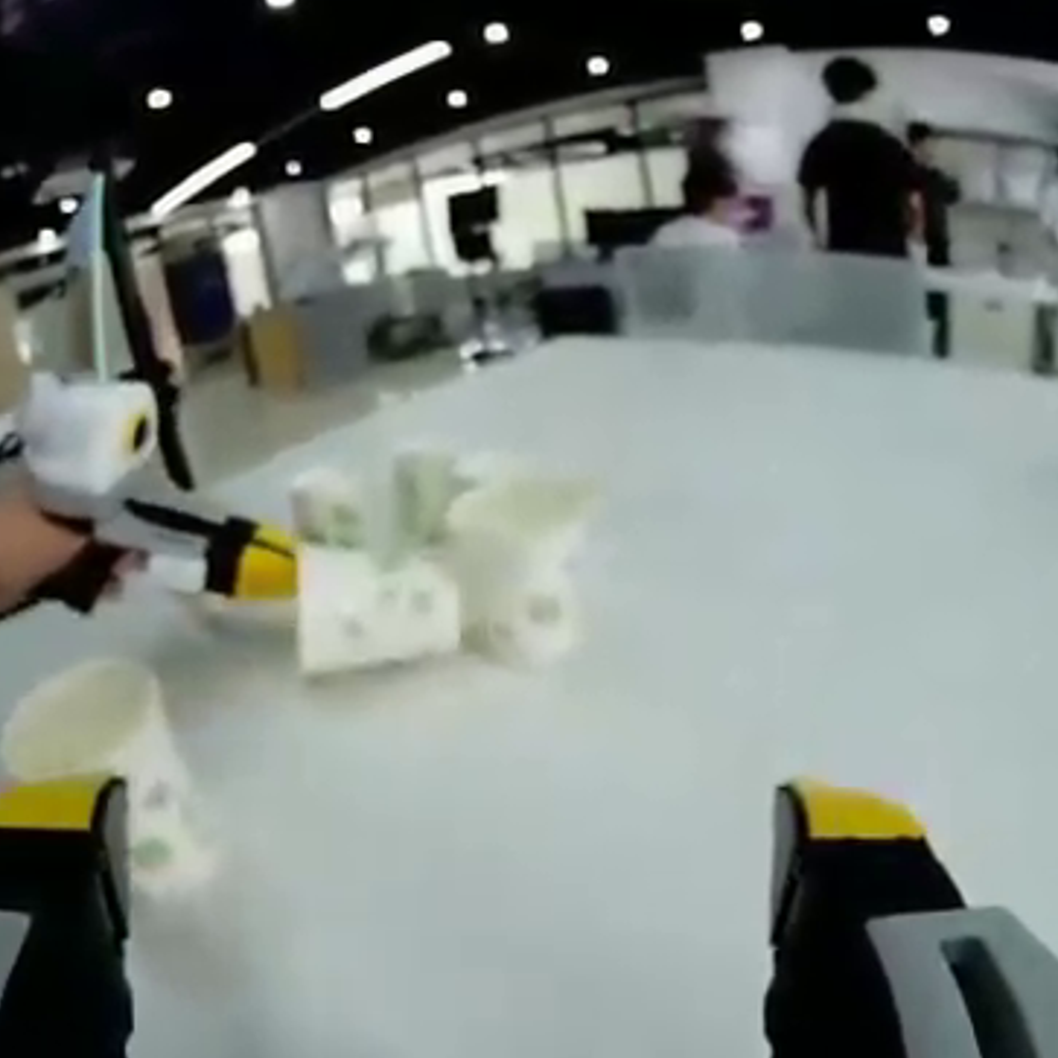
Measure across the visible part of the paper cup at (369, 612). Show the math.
Real size ≈ 8.8 cm
Endpoints: (298, 612), (459, 612)
Size in pixels = 459 − 298 = 161 px
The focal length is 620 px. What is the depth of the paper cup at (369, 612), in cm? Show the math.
Distance = focal length × real size / size in pixels = 620 × 8.8 / 161 = 33.9 cm
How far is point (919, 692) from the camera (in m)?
0.24
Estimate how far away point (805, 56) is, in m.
3.12
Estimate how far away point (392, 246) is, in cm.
535.0
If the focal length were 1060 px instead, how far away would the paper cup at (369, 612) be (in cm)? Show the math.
Distance = focal length × real size / size in pixels = 1060 × 8.8 / 161 = 57.9 cm
